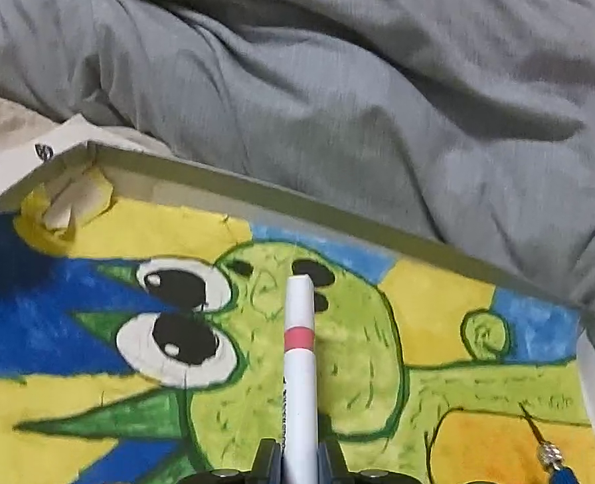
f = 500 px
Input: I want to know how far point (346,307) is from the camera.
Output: Somewhere near 10.6 in.
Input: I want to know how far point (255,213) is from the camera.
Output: Somewhere near 12.1 in.
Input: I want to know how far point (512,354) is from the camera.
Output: Somewhere near 10.7 in.
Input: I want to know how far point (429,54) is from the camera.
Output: Somewhere near 12.8 in.
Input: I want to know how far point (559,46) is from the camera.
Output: Somewhere near 13.3 in.
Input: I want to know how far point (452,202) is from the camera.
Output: Somewhere near 12.3 in.
